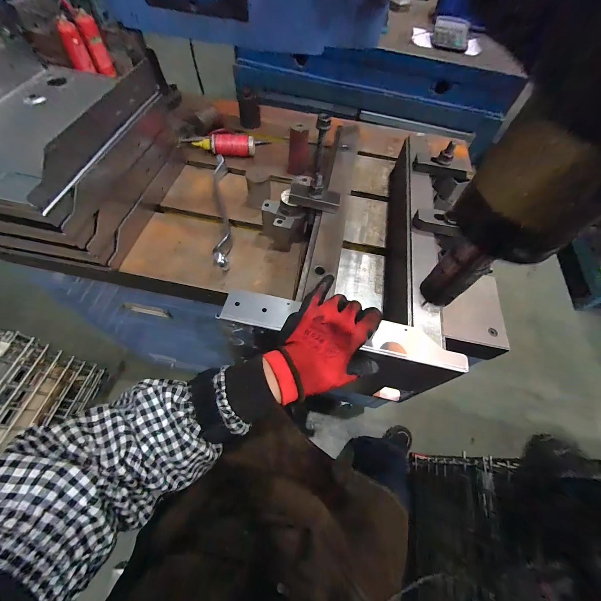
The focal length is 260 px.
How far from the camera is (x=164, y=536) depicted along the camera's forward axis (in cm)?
38.6

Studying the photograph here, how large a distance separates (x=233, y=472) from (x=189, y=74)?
100.3cm

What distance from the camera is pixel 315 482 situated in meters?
0.578

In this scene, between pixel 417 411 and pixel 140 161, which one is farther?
pixel 417 411

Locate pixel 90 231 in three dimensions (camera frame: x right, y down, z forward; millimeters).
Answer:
(-300, -99, 376)

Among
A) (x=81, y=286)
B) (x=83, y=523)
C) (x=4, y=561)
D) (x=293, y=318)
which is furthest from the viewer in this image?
(x=81, y=286)

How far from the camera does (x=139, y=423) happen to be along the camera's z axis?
0.753 feet

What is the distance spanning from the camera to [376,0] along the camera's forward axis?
472 millimetres

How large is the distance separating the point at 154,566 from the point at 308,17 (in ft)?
3.059

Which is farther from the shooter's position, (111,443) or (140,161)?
(140,161)

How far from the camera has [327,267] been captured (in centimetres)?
37.4

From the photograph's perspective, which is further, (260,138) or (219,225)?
(260,138)

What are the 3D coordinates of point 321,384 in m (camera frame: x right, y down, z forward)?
(0.022, 0.088, 0.277)

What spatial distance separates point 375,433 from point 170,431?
3.282 feet

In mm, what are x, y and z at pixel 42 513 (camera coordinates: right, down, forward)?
(-168, 139, 172)

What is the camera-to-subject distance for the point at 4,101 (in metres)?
0.403

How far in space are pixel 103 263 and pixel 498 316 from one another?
0.645 metres

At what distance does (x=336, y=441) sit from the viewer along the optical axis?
1035 millimetres

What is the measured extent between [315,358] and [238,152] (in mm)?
521

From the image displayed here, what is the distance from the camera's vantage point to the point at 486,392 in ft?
3.710

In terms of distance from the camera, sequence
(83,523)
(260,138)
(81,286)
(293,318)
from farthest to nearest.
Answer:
(81,286) → (260,138) → (293,318) → (83,523)

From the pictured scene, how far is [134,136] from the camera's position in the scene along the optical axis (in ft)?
1.376

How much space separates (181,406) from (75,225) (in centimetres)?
29.5
